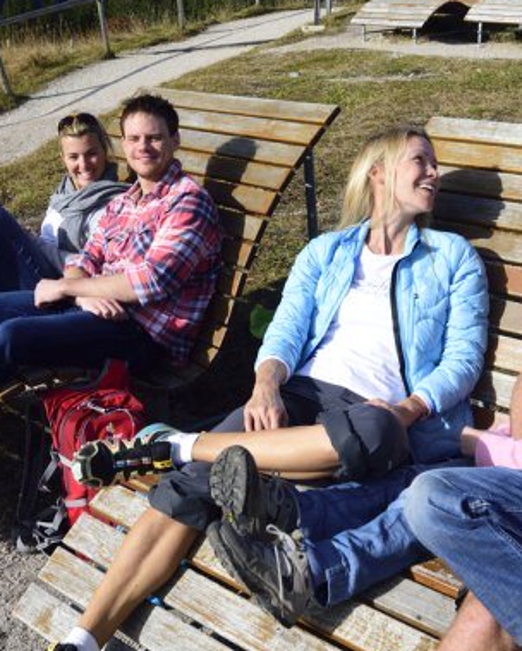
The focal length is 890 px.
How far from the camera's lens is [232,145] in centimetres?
433

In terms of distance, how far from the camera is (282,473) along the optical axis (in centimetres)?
282

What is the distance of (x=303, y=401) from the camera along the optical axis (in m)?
3.13

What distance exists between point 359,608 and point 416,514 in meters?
0.32

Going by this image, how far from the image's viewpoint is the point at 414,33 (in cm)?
1252

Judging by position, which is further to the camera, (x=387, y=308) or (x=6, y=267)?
(x=6, y=267)

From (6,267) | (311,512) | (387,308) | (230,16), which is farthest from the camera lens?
(230,16)

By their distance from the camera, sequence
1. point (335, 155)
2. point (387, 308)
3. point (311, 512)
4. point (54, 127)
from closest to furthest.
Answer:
point (311, 512)
point (387, 308)
point (335, 155)
point (54, 127)

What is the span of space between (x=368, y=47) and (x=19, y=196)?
659 centimetres

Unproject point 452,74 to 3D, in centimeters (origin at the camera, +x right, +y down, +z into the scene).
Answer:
(212, -277, 972)

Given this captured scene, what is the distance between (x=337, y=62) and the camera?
1089cm

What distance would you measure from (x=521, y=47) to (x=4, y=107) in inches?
274

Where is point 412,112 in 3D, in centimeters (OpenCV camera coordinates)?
(140, -196, 811)

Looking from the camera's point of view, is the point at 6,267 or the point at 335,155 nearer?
the point at 6,267

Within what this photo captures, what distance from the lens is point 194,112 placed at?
4.68 m

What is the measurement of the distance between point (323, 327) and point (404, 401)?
0.44 m

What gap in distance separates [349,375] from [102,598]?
1099 mm

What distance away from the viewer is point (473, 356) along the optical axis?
309 cm

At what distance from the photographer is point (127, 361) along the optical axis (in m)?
3.64

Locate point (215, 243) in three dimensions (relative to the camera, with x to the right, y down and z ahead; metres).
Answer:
(-0.19, -0.35, 3.72)

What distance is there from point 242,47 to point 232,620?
12046 mm

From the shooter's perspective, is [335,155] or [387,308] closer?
[387,308]

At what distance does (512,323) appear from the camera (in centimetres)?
336
